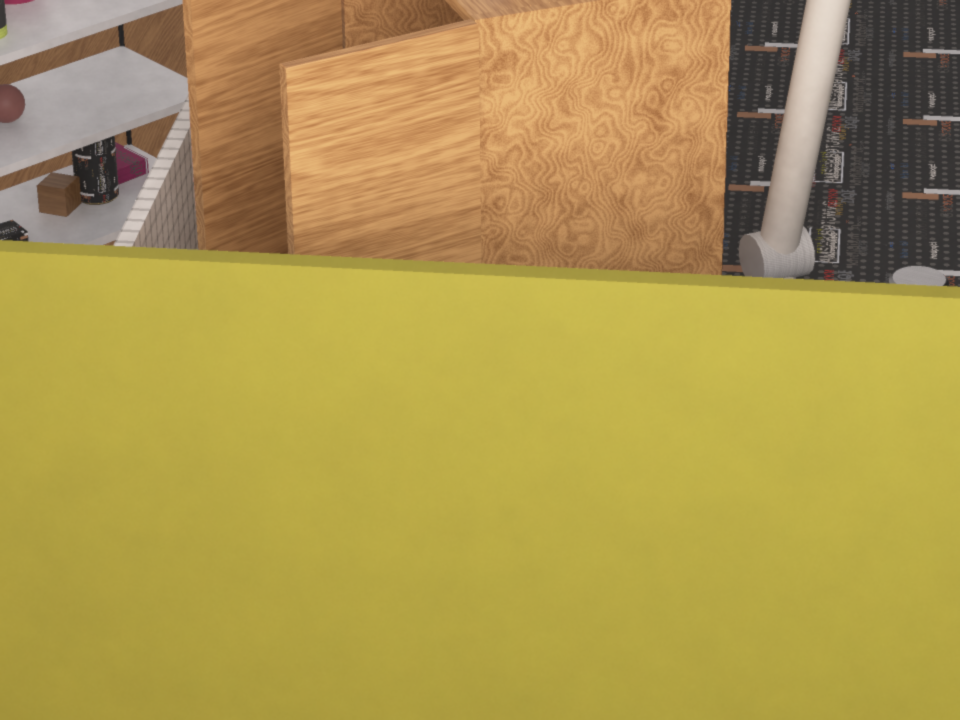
Which lies at a shorter distance from the camera: pixel column 82, row 83 or pixel column 247, row 676? -> pixel column 247, row 676
Is pixel column 908, row 274 nearer to the camera than pixel column 246, row 665, or the other way round? -> pixel column 246, row 665
Would you say pixel column 794, row 25 sits under 7 metres away from the camera? (yes/no) -> Yes.
